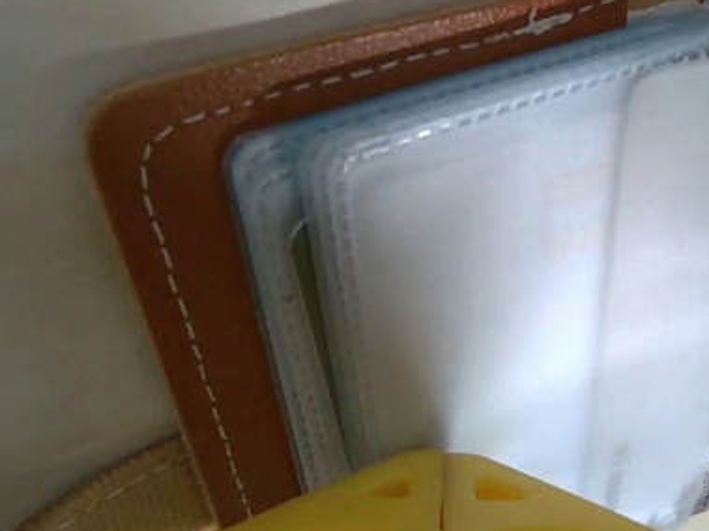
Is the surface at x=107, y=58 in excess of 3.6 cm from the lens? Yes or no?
Yes.
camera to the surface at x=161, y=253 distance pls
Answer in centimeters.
6.9 cm.
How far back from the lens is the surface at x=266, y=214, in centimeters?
6.7 cm.
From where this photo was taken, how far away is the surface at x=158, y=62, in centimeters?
6.4 cm.
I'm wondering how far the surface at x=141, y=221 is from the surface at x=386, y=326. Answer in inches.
1.0 in.
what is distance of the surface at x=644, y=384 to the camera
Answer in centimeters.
10.2 cm.
